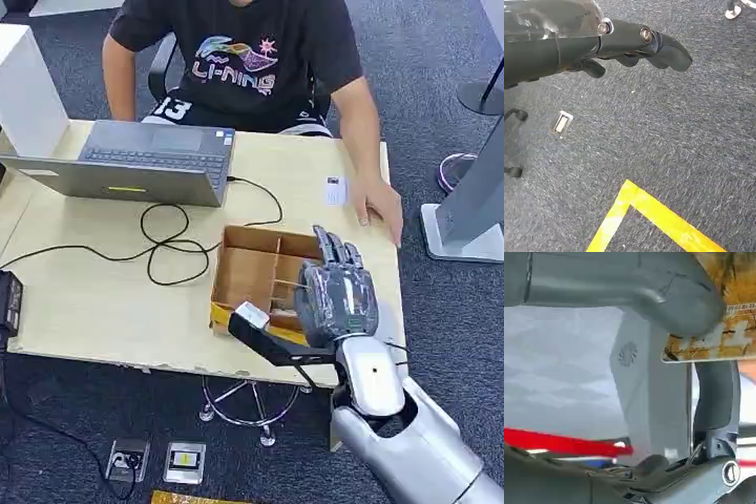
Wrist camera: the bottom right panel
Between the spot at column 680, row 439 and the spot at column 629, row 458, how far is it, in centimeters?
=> about 18.9 cm
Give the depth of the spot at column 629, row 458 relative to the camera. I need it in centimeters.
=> about 115.0 cm
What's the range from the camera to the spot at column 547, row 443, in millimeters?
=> about 1073 mm
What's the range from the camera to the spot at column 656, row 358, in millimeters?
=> about 1238 mm
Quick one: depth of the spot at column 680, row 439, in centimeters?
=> about 120.1 cm
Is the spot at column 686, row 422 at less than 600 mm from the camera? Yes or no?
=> no
